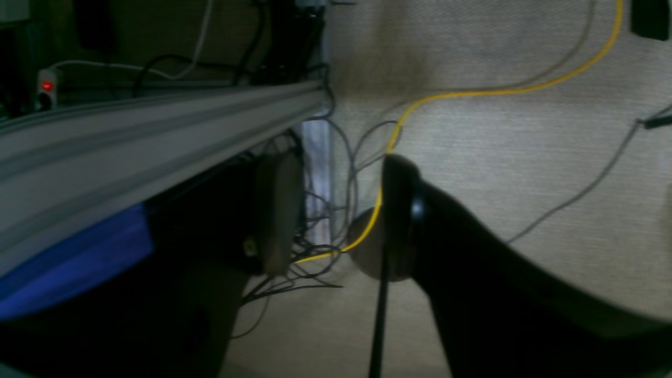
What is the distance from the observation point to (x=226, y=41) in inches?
25.78

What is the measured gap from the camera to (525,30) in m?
0.523

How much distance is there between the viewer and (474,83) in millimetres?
574

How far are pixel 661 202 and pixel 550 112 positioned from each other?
0.994 feet

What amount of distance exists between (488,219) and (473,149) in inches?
6.78

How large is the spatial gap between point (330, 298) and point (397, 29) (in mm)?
693

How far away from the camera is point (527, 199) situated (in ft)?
2.071

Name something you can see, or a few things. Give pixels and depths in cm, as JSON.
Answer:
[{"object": "aluminium rail", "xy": [157, 132], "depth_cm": 20.7}]

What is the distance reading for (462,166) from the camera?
24.92 inches

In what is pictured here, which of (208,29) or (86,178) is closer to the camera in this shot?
(86,178)

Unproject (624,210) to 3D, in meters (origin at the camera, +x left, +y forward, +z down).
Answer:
(-0.604, 0.595, 0.044)

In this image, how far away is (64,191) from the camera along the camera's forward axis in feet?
0.495

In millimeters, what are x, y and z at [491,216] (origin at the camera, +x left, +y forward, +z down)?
(-357, 662, 62)

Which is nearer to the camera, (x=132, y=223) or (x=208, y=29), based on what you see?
(x=132, y=223)

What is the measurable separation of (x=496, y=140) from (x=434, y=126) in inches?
5.10

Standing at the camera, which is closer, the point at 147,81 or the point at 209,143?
the point at 209,143

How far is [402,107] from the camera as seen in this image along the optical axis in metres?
0.618

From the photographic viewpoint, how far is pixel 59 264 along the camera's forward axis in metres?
0.144
